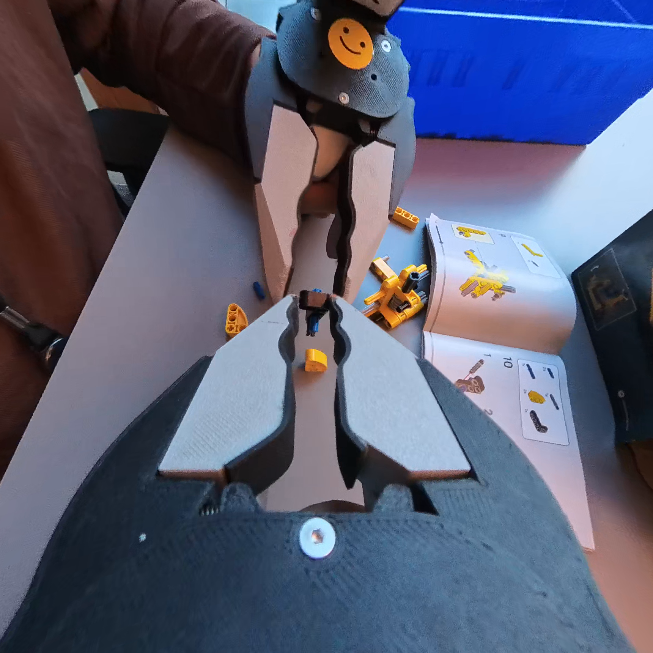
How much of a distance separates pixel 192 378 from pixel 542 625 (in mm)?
84

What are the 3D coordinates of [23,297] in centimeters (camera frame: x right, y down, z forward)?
(-20.3, -1.9, 19.8)

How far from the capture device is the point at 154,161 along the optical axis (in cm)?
28.0

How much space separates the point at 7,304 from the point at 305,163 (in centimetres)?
20.7

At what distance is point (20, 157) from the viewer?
184 mm

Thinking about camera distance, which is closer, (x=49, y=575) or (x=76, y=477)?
(x=49, y=575)

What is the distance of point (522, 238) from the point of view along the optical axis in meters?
0.272

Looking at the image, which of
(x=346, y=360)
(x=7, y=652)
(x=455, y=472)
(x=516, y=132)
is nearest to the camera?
(x=7, y=652)

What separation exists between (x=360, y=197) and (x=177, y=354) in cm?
15.4

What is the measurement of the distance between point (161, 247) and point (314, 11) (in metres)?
0.180

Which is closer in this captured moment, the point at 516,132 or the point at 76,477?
the point at 76,477

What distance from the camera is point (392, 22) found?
0.235 m

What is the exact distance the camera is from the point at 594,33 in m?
0.249

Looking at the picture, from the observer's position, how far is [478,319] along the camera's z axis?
224 millimetres

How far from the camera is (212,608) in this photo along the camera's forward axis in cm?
4.2

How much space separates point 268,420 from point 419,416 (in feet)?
0.123

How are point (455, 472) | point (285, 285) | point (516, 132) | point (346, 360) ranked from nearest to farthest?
point (455, 472)
point (346, 360)
point (285, 285)
point (516, 132)

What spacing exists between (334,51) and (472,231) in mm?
169

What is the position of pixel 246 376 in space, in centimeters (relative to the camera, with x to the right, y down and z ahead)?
(-2.3, 1.5, 8.7)

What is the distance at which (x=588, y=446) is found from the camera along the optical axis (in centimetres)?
20.6

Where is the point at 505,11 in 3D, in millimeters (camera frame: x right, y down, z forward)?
(219, -386, 385)

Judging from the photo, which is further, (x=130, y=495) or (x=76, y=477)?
(x=76, y=477)

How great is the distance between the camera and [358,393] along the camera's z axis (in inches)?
3.26
